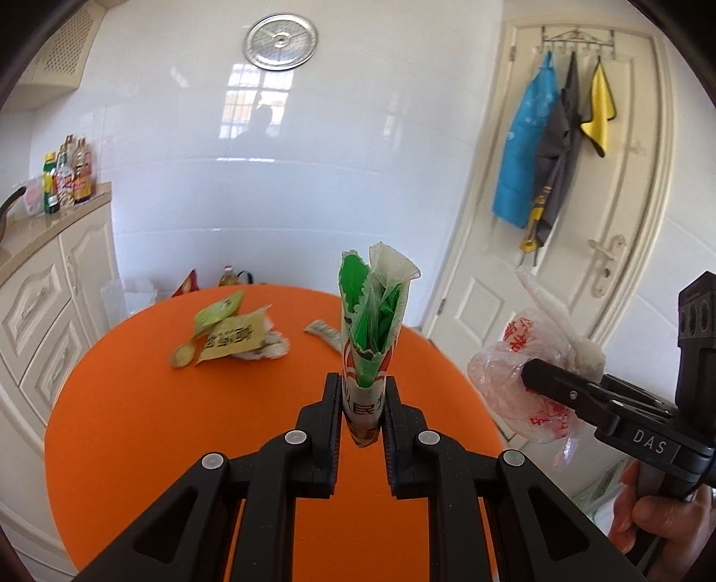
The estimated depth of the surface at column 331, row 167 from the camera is 0.993 meters.
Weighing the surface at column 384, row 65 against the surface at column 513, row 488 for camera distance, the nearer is the surface at column 513, row 488.
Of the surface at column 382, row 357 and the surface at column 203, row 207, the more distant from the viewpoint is the surface at column 203, row 207.
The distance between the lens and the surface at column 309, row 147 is 0.929 meters.
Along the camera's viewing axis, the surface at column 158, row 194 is 0.843 meters out.
